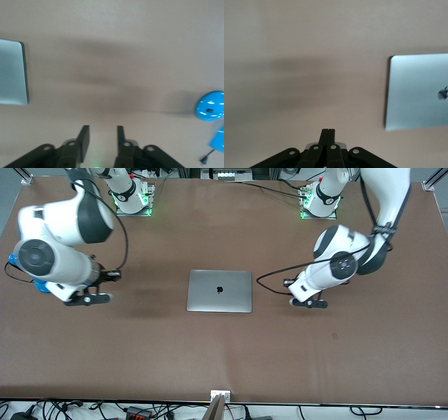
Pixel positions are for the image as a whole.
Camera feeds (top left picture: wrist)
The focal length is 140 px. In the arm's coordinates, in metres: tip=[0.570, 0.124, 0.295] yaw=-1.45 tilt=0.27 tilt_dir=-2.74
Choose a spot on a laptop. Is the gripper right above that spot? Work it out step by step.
Laptop: at (13, 73)
Where the gripper would land: (101, 69)
Gap right in the picture ≈ -0.272 m
Gap up in the picture ≈ -0.003 m
Picture right, in the arm's axes = (cos(yaw), sin(yaw)) = (cos(-1.45), sin(-1.45)) = (0.121, -0.993)
Picture up, in the arm's axes = (-sin(yaw), cos(yaw)) = (0.993, 0.121)
Move = gap right × picture right + gap up × picture up = -0.272 × (0.121, -0.993) + (-0.003) × (0.993, 0.121) = (-0.036, 0.270) m
Target = tip + move = (0.570, 0.124) + (-0.036, 0.270) = (0.534, 0.394) m
Length of the move = √((-0.036)² + 0.270²) = 0.272 m
Lined up (within 0.02 m)? 0.272 ≥ 0.02, so no
